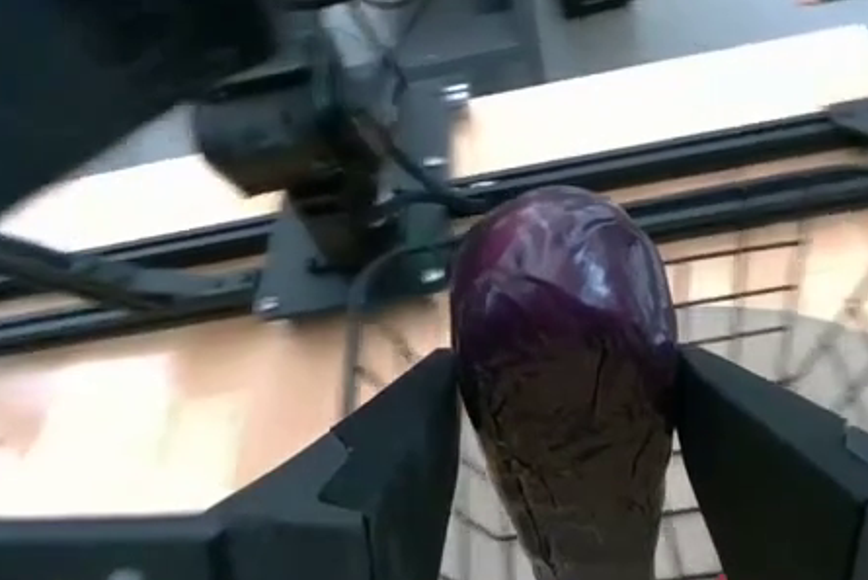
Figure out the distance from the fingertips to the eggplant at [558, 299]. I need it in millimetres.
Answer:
About 31 millimetres.
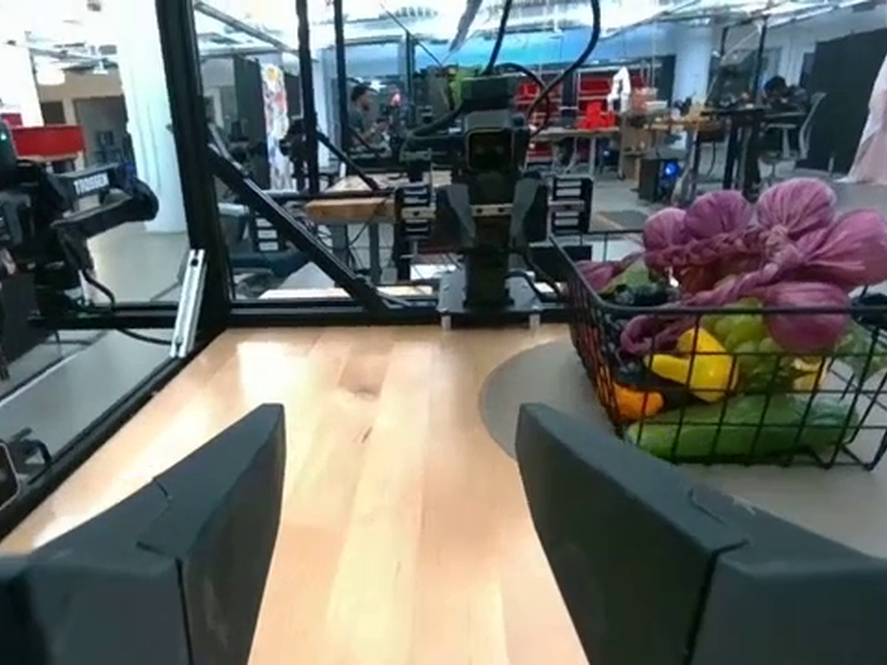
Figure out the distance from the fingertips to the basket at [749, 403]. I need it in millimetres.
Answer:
About 404 millimetres.
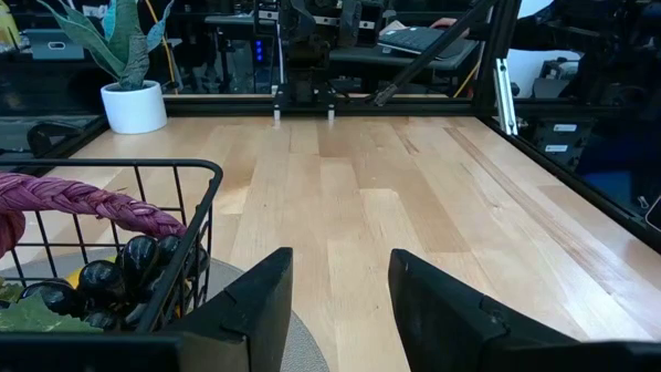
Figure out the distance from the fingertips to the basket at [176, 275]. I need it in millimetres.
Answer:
About 74 millimetres.
